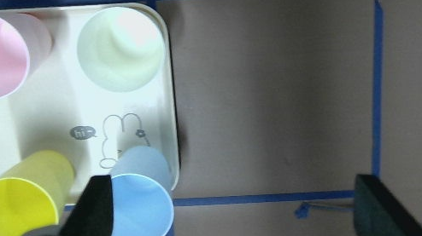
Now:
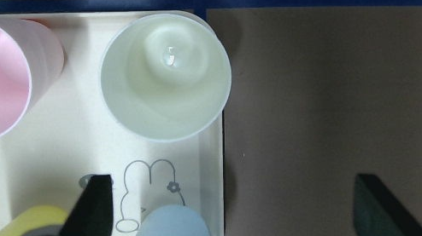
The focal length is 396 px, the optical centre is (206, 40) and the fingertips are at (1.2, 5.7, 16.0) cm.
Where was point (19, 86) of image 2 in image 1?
[19, 62]
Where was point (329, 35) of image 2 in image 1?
[247, 17]
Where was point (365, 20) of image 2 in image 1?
[273, 5]
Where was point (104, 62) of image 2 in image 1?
[79, 42]
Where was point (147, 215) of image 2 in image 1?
[122, 154]
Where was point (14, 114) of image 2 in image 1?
[17, 81]
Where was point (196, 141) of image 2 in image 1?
[155, 99]
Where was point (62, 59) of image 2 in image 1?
[50, 41]
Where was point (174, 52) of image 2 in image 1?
[132, 33]
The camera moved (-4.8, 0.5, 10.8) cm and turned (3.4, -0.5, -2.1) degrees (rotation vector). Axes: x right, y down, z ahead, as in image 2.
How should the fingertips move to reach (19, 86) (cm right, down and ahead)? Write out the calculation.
In image 1: (19, 62)
Lens distortion: small
Without the rotation = (19, 62) rotated by (-3.4, 0.5, 2.1) degrees = (21, 79)
Shift in y = 79 - 86 = -7 px, too small to triangulate
Depth: about 30.6 cm
Right of the camera = (x - centre x) * depth / focal length = (19 - 206) * 30.6 / 396 = -14.4 cm
Down from the camera = (y - centre y) * depth / focal length = (86 - 40) * 30.6 / 396 = 3.6 cm
From the fingertips = (right, down, depth) - fingertips = (-14.4, 3.6, 30.6) - (1.2, 5.7, 16.0) = (-15.6, -2.1, 14.6) cm
Between the fingers? no
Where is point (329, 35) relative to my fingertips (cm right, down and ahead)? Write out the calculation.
In image 1: (247, 17)
Lens distortion: small
Without the rotation = (247, 17) rotated by (-3.4, 0.5, 2.1) degrees = (251, 42)
Shift in x = 251 - 329 = -78 px
Pixels from centre = 251 - 206 = 45 px
Depth = (focal length * move right - pixels from centre * move ahead) / shift = (396 * (-4.8) - 45 * 10.8) / (-78) = (-1900.8 - 486) / (-78) = -2386.8 / (-78) = 30.6 cm
Right of the camera = (x - centre x) * depth / focal length = (329 - 206) * 30.6 / 396 = 9.5 cm
Down from the camera = (y - centre y) * depth / focal length = (35 - 40) * 30.6 / 396 = -0.4 cm
From the fingertips = (right, down, depth) - fingertips = (9.5, -0.4, 30.6) - (1.2, 5.7, 16.0) = (8.3, -6.1, 14.6) cm
Between the fingers? no
